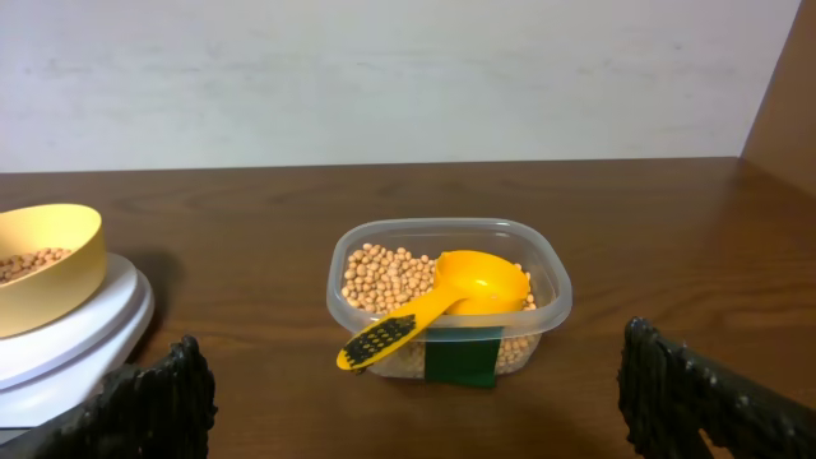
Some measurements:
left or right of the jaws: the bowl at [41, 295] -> It's left for the bowl at [41, 295].
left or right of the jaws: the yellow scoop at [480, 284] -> It's right for the yellow scoop at [480, 284].
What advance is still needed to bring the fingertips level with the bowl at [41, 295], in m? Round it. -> 0.15 metres from the fingertips.
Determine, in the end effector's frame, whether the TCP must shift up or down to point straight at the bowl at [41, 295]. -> In the tool frame, pointing straight at the bowl at [41, 295] requires the gripper to move down.
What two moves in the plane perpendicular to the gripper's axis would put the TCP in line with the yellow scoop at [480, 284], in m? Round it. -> Shift 0.05 metres to the right and 0.08 metres down.
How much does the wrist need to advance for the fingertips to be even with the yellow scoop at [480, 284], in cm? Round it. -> Something like 16 centimetres.
